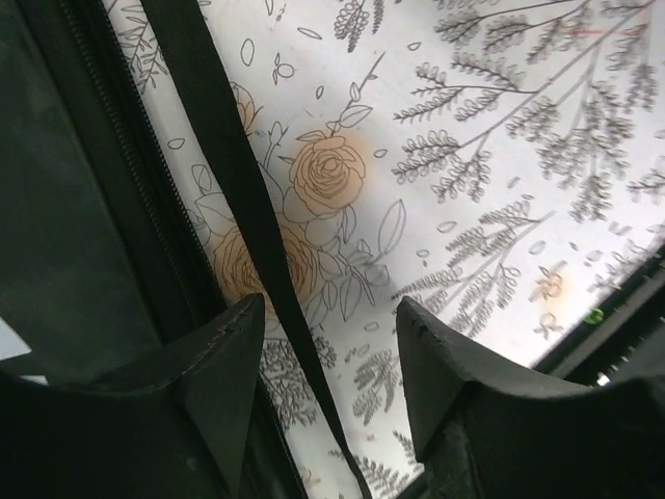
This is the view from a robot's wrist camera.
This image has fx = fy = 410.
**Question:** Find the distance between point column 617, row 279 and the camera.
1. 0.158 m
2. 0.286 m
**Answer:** 1.

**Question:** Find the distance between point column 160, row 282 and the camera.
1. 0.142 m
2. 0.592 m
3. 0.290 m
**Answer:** 1.

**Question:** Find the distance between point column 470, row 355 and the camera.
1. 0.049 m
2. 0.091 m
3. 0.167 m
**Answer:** 2.

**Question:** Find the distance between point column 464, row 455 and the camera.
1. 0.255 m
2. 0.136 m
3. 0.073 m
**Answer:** 3.

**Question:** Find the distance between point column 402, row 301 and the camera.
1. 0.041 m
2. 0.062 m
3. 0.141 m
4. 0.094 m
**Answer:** 3.

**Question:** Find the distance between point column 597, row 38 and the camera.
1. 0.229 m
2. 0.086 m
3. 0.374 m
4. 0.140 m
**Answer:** 4.

